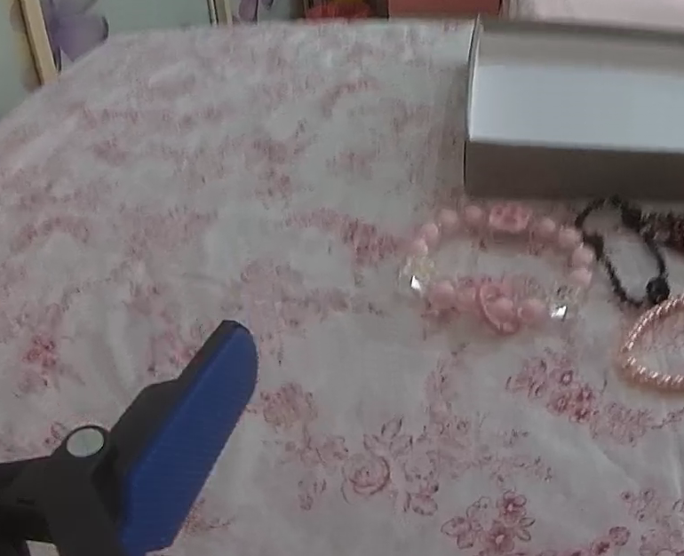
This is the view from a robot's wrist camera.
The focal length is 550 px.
1. Which is closer: the point at (594,261), the point at (340,154)?
point at (594,261)
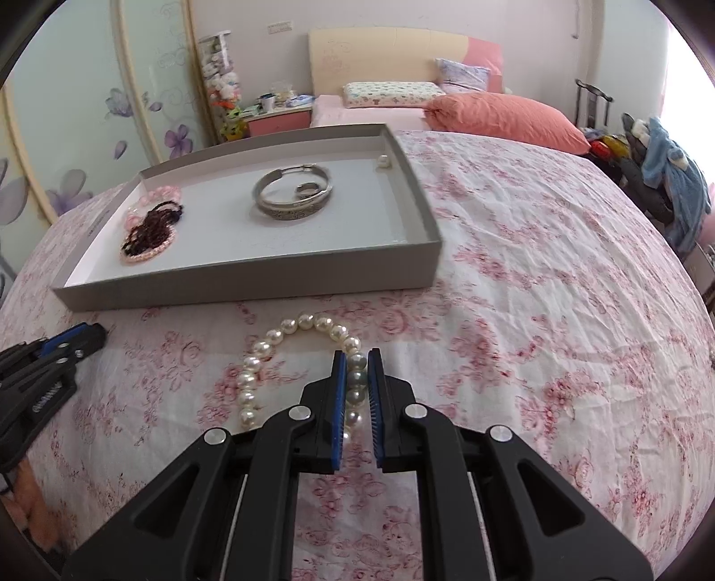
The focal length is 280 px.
2. Which is closer: the point at (370,347), the point at (544,487)?
point at (544,487)
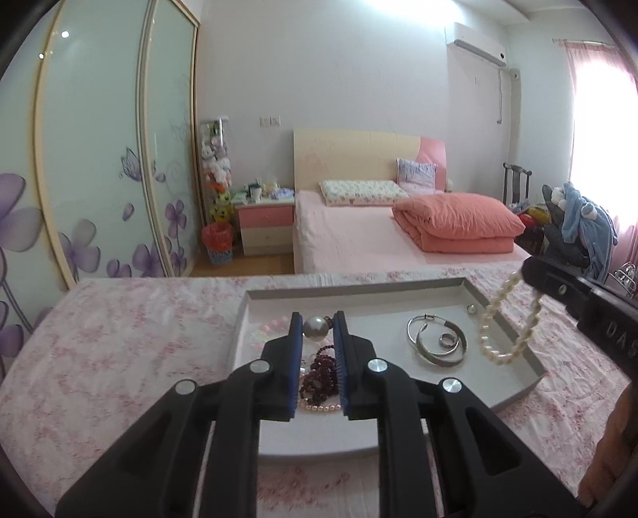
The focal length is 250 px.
3. Which is closer: the point at (208,303), the point at (256,197)?
point at (208,303)
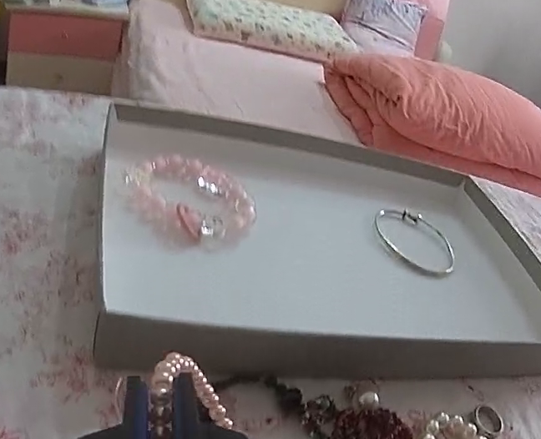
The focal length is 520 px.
4. Which is closer: the point at (444,287), the point at (252,44)?
point at (444,287)
